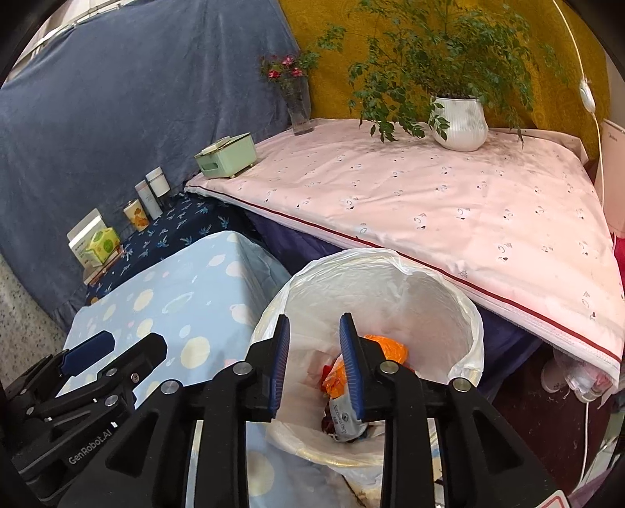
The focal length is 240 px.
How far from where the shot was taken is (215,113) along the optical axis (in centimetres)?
90.8

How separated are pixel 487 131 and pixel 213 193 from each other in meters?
0.801

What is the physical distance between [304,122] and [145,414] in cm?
116.3

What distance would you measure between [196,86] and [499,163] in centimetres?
116.9

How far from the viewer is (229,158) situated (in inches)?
26.45

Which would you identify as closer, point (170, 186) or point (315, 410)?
point (315, 410)

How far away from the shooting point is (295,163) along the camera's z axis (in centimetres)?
65.3

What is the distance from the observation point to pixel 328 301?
0.342 m

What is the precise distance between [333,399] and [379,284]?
192mm

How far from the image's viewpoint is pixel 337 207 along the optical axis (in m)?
0.387

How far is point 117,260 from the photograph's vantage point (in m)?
0.719

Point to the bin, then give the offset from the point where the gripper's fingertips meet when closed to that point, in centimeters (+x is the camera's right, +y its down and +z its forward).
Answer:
[467,313], offset (15.3, 1.4, 7.6)

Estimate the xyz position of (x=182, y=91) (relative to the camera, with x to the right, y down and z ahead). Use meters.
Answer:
(-0.584, -0.760, 0.755)

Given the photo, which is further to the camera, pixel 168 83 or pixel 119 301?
pixel 168 83

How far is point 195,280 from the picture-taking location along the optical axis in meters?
0.412

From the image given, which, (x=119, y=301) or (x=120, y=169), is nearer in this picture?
(x=119, y=301)

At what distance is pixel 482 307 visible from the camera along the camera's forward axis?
0.220 m

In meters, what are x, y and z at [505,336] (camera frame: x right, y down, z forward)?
(0.429, 0.165, 0.399)
